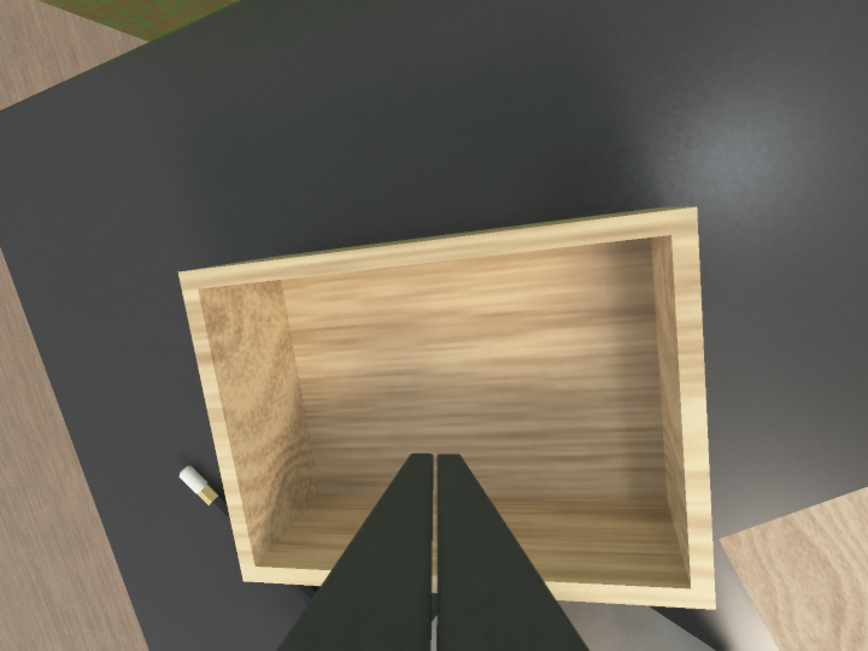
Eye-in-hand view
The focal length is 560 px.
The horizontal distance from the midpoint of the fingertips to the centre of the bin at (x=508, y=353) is 23 mm.
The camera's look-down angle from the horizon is 71 deg.
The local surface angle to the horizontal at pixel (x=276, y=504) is 90 deg.
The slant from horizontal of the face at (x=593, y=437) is 0 deg.
